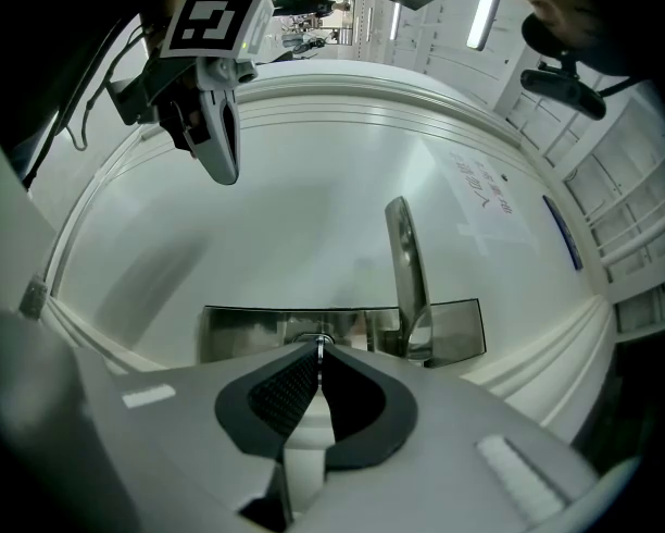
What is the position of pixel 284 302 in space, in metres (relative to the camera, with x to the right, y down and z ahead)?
(-0.051, 0.038, 0.166)

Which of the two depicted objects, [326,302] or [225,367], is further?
[326,302]

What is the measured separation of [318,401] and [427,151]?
475 mm

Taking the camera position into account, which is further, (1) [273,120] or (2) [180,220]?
(1) [273,120]

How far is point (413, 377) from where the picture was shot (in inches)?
2.69

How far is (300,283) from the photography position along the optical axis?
0.574 ft

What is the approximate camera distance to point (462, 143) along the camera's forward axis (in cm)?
34.5

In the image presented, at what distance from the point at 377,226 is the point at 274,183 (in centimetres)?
17.2

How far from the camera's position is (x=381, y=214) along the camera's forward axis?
0.215m

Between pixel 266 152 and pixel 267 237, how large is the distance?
0.204m

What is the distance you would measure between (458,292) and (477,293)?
0.116ft

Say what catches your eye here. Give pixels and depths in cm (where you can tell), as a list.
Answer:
- lock plate (242, 331): 15.1 cm
- paper notice (485, 195)
- handle (404, 264): 11.7 cm
- key (321, 346)

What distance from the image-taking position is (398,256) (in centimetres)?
12.5

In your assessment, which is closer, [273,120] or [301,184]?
[301,184]

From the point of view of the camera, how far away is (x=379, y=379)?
68 millimetres

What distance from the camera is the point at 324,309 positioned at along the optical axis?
0.165 meters

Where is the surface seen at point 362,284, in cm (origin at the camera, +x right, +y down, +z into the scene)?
(3.3, 2.0, 17.7)

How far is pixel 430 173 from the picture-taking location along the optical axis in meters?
0.261
